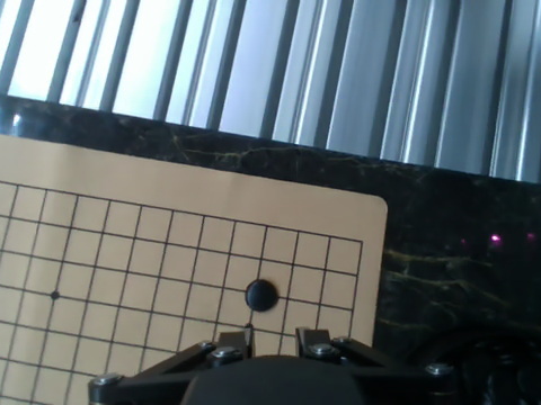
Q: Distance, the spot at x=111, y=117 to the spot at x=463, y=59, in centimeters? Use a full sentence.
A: The spot at x=111, y=117 and the spot at x=463, y=59 sit about 26.4 cm from each other.
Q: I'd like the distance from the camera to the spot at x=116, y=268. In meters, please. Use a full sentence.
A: The spot at x=116, y=268 appears at a camera distance of 0.358 m.
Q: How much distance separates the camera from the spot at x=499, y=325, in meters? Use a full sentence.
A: Looking through the camera, the spot at x=499, y=325 is about 0.343 m away.
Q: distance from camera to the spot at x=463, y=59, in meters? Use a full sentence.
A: Measured from the camera, the spot at x=463, y=59 is 0.375 m away.
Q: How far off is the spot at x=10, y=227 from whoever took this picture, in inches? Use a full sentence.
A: The spot at x=10, y=227 has a depth from the camera of 14.4 in.
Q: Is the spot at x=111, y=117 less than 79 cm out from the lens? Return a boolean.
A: True
